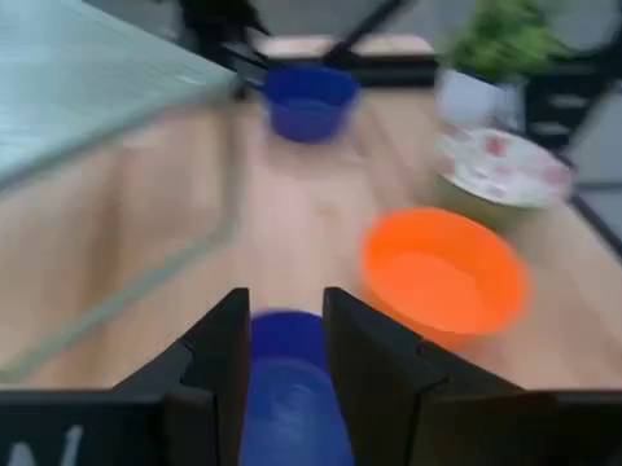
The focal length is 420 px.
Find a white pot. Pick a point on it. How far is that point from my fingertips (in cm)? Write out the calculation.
Where the fingertips would meet: pixel (289, 310), depth ≈ 11.0 cm
White pot: pixel (471, 97), depth ≈ 47.9 cm
Forward = object depth − fingertip depth = 47.9 − 11.0 = 36.9 cm
Right of the fingertips ≈ 24.3 cm
Down from the fingertips ≈ -17.9 cm
Total distance = √(forward² + right² + down²) = √(36.9² + 24.3² + (-17.9)²) = 47.7 cm
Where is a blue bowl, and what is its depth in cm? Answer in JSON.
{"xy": [309, 92], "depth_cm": 54.5}
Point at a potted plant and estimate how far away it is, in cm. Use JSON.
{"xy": [508, 47], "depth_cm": 42.4}
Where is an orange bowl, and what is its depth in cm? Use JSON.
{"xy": [445, 278], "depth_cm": 35.1}
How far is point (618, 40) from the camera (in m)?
0.583
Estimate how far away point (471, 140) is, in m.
0.422
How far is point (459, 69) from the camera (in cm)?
46.9
